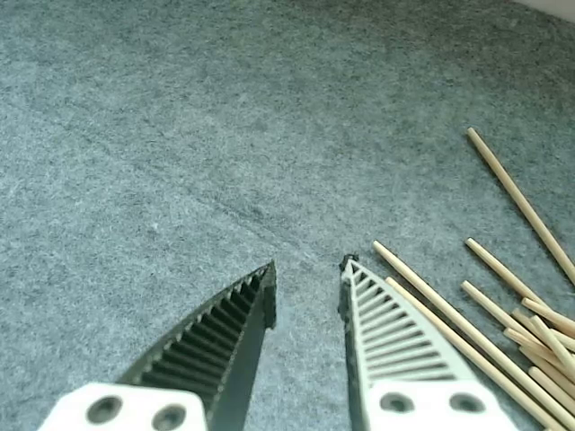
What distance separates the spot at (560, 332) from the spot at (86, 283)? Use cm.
Somewhere around 25.2 centimeters.
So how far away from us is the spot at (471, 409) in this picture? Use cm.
It's about 7.4 centimeters away.
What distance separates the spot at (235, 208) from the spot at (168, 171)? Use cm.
It comes to 5.0 centimeters.
